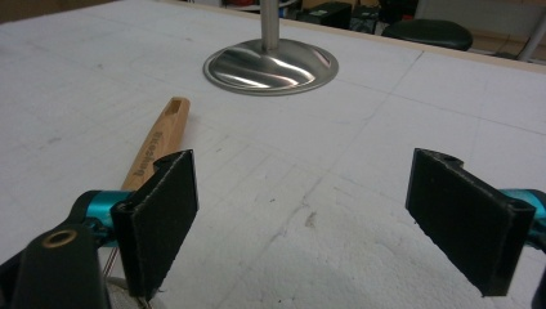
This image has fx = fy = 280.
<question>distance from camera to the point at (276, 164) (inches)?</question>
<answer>7.3 inches</answer>
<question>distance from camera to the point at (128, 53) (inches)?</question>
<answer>13.5 inches</answer>
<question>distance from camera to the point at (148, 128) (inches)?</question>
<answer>8.6 inches</answer>
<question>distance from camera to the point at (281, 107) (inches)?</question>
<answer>9.5 inches</answer>
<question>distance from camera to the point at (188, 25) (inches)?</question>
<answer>17.1 inches</answer>
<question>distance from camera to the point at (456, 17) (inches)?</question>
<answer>60.5 inches</answer>
